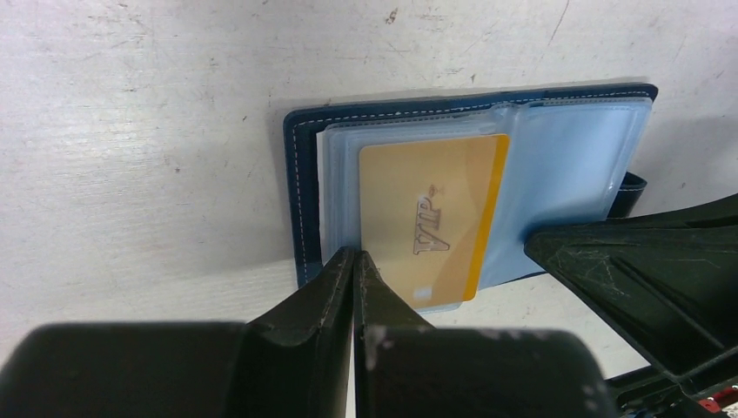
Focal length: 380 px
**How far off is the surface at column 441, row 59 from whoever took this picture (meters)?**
0.129

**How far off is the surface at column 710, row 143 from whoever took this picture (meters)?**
0.200

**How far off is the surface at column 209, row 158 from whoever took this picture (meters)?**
0.122

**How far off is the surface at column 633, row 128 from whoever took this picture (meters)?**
0.159

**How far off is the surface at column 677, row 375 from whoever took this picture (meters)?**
0.154

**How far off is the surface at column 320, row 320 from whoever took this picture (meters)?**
0.078

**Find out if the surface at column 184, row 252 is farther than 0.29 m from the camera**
no

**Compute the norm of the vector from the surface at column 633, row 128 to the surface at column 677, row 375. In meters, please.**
0.104

